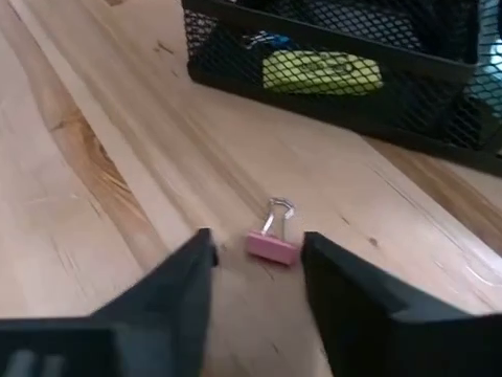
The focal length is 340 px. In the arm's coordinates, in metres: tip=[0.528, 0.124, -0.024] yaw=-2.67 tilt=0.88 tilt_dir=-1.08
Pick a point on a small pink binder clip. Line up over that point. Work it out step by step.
Small pink binder clip: pixel (271, 248)
Going straight down, the gripper lands at: (261, 253)
Offset right in the image ≈ 0.003 m
Offset up in the image ≈ 0.001 m
Image right, in the arm's axes = (cos(yaw), sin(yaw)) = (cos(-2.67), sin(-2.67)) = (-0.891, -0.454)
Image up, in the arm's axes = (-sin(yaw), cos(yaw)) = (0.454, -0.891)
Move = offset right × image right + offset up × image up = 0.003 × (-0.891, -0.454) + 0.001 × (0.454, -0.891) = (-0.002, -0.002) m
Goal = tip + move = (0.528, 0.124) + (-0.002, -0.002) = (0.526, 0.122) m
Length of the move = √((-0.002)² + (-0.002)²) = 0.003 m
Already lined up (within 0.02 m)? 0.003 < 0.02, so yes
